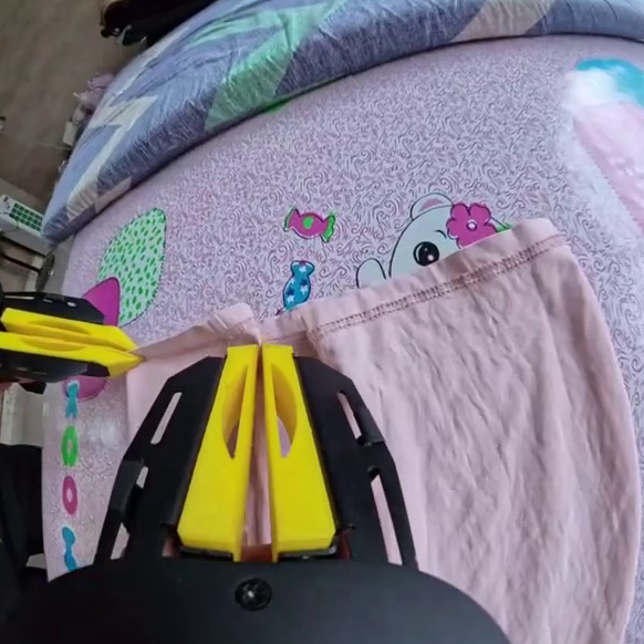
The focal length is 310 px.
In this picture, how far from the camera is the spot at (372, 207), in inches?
Approx. 7.6 inches.
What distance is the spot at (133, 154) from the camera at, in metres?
Approx. 0.294 metres.
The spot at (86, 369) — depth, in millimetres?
Approx. 160 millimetres.
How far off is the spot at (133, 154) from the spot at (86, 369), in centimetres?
Approx. 27.5 centimetres.
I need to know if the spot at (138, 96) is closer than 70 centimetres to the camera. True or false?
True.
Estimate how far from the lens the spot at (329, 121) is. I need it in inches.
Approx. 9.3 inches.
